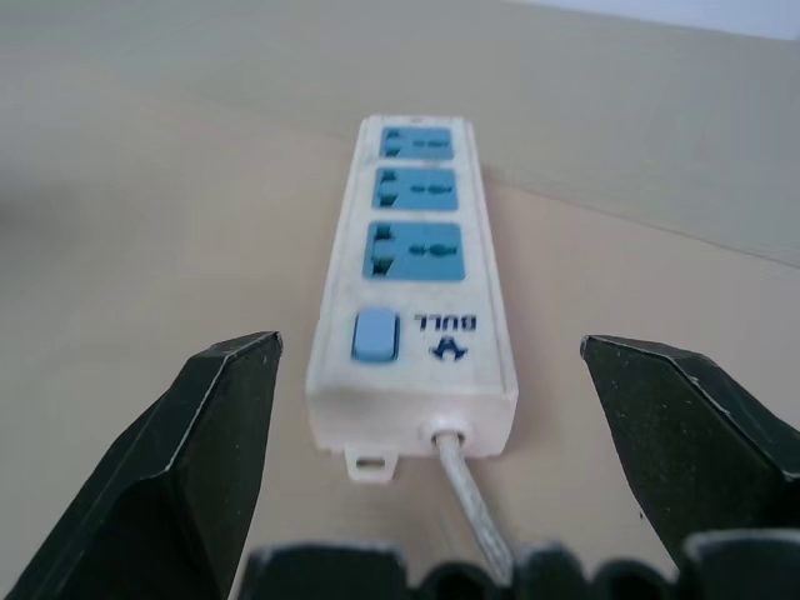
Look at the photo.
### Could you tell me the width of the blue switch near (376, 324)?
approx. 1.3 cm

### what depth is the blue switch near (376, 324) at
approx. 15.0 cm

